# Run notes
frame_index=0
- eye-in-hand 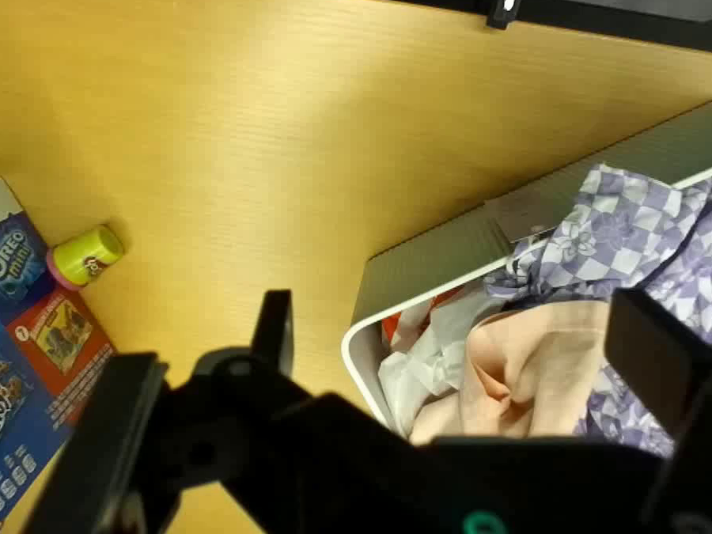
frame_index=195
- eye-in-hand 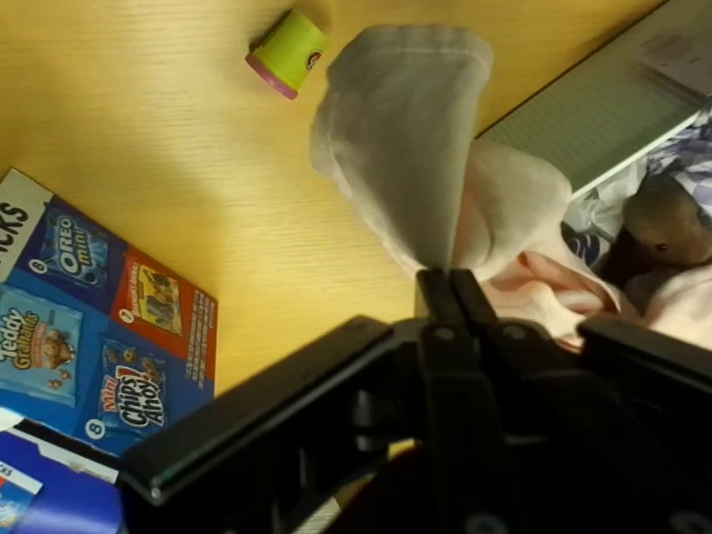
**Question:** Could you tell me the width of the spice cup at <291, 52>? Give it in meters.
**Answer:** About 0.059 metres.

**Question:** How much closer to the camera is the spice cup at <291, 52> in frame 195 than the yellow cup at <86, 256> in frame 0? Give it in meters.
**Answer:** 0.115 metres.

